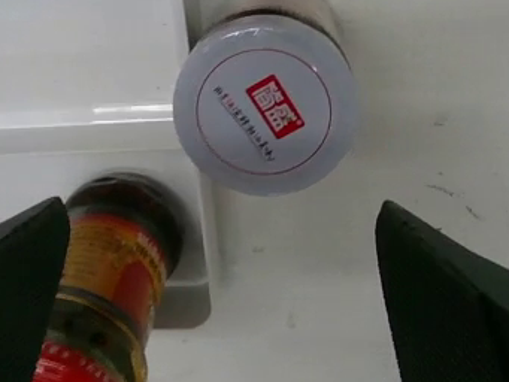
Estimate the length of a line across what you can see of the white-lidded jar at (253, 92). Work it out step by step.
Actual size ≈ 5.8 cm
Edges: (175, 117), (346, 63)
Size in pixels = √((346 - 175)² + (117 - 63)²) = 179 px
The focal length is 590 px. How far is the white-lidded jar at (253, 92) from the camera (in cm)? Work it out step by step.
Depth = focal length × actual size / size in pixels = 590 × 5.8 / 179 = 19.1 cm
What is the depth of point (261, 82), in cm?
18.6
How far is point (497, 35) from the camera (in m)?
0.266
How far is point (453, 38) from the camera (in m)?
0.268
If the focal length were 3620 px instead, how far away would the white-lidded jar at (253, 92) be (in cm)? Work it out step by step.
Depth = focal length × actual size / size in pixels = 3620 × 5.8 / 179 = 117.3 cm
